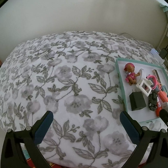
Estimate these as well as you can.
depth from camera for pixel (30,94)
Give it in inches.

~10 inches

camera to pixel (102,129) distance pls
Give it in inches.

~7 inches

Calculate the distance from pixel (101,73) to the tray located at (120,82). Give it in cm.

~8 centimeters

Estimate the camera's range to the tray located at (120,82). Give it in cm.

~23 centimeters

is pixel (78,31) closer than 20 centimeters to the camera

no

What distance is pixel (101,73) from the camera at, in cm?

~27 centimeters

